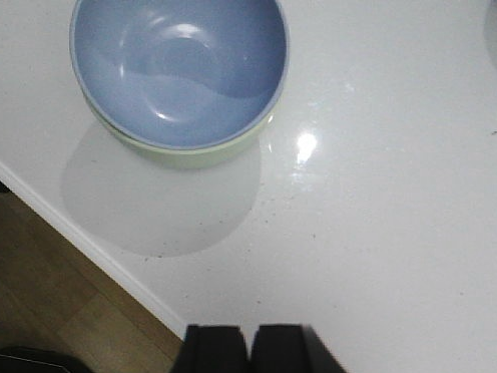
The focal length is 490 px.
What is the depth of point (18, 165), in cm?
35.5
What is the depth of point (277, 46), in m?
0.323
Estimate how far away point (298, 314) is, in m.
0.325
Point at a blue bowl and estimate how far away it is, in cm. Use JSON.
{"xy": [179, 74], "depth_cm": 36.5}
